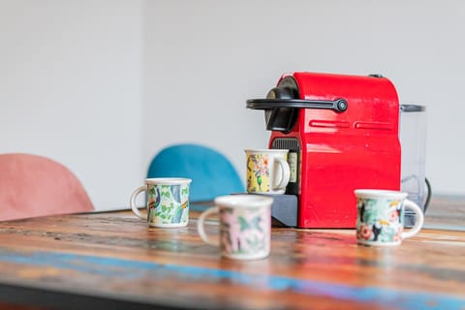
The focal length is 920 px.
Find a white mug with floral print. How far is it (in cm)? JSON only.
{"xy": [240, 226], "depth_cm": 105.9}
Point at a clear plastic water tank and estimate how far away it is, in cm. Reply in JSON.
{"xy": [414, 157], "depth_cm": 165.0}
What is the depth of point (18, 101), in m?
2.159
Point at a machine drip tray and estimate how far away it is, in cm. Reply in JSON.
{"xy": [283, 209], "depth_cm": 131.5}
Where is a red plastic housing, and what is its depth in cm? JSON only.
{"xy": [343, 146], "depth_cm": 134.5}
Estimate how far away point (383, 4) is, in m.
2.419
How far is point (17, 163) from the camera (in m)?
1.600
